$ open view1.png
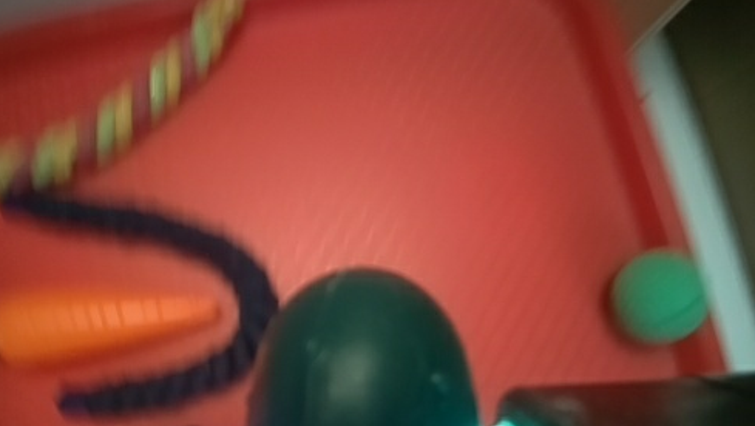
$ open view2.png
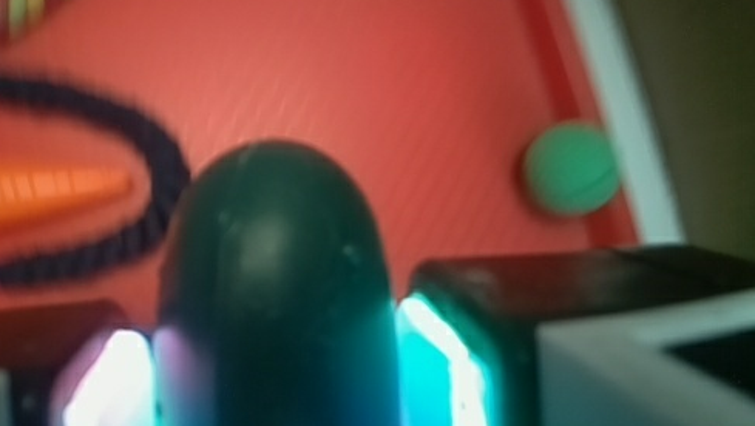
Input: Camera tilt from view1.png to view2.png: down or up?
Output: down
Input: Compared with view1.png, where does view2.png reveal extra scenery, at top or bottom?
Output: bottom
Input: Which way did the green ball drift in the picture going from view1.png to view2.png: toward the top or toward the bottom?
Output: toward the top
